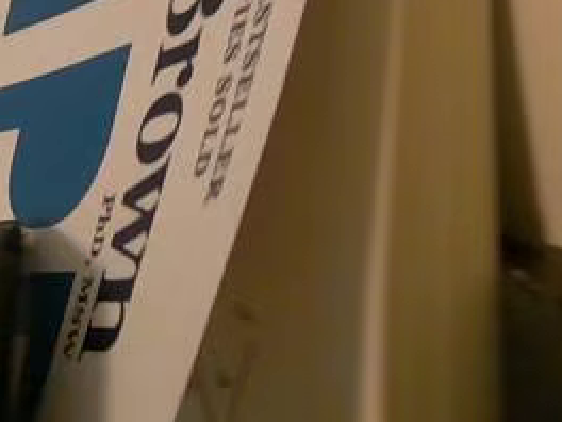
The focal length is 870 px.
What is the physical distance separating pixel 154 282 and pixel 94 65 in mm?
38

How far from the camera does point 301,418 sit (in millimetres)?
87

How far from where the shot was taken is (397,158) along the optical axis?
8.5 cm

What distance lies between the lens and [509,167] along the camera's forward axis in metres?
0.101

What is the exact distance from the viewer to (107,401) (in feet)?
0.277

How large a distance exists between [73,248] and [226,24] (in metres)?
0.031

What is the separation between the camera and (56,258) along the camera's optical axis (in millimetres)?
98

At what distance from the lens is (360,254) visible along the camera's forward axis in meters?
0.084

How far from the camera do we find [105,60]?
0.107 meters

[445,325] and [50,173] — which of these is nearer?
[445,325]

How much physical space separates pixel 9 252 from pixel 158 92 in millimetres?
25

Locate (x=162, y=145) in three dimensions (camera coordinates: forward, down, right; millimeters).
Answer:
(91, -7, -13)

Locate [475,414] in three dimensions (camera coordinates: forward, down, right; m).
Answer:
(0.088, 0.019, 0.018)

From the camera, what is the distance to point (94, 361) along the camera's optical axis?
87mm

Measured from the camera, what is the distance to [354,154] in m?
0.086

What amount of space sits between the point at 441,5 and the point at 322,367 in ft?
0.129

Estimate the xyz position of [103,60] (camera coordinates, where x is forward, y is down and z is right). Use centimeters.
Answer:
(10.8, -1.9, -2.3)

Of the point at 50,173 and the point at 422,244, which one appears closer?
the point at 422,244
